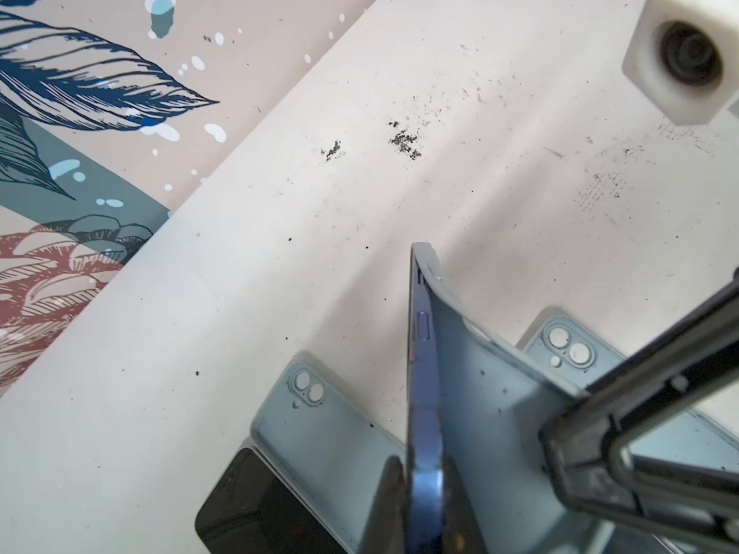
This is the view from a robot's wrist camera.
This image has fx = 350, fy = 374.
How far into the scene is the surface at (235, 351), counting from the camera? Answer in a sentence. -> The camera is 0.378 m from the surface at (235, 351).
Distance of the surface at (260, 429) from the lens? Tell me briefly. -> Depth: 0.333 m.
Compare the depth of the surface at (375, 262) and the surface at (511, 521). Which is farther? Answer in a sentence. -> The farther one is the surface at (375, 262).
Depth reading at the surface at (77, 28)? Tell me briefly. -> 0.382 m.
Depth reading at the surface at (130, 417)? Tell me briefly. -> About 0.397 m.
